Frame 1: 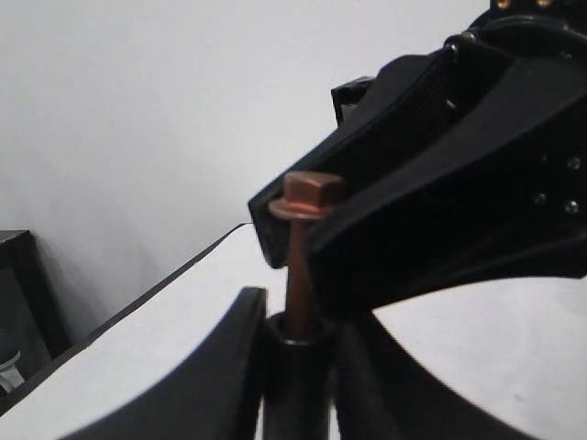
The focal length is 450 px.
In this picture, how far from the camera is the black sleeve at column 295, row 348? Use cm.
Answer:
10.1
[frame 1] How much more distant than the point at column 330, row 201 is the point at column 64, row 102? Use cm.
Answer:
92.9
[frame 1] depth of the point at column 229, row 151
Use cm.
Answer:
87.7
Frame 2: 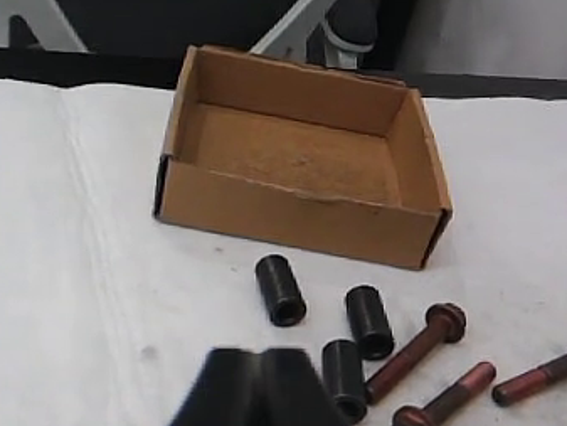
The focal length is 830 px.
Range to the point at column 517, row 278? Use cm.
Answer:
47.0
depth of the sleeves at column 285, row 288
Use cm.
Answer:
39.0
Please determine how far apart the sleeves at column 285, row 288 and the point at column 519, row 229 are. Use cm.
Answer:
19.2
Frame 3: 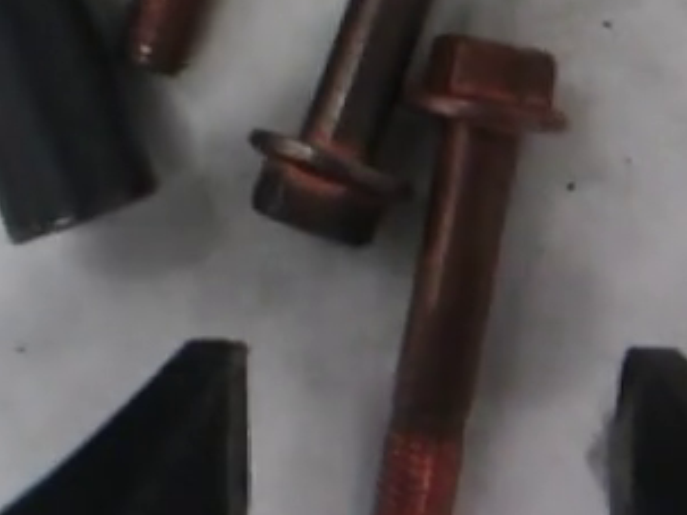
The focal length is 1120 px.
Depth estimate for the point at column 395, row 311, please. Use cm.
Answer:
14.0
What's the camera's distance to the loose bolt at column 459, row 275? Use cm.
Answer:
13.0
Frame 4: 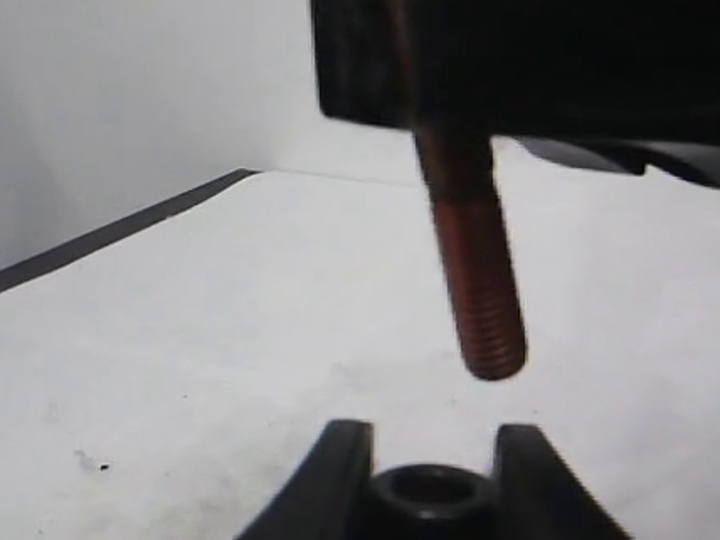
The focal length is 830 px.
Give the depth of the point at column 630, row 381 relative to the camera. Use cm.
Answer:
47.6
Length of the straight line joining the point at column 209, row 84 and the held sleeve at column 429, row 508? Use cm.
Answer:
87.1
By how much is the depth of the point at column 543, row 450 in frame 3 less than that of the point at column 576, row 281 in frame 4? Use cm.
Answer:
46.6
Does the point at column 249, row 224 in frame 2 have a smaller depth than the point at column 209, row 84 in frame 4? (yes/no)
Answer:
yes
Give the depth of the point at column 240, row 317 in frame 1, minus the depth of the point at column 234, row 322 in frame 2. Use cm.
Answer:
-28.9
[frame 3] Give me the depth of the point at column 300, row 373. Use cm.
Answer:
14.1
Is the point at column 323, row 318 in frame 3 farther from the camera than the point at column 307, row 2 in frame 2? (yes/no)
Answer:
no
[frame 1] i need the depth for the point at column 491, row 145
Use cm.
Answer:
9.8
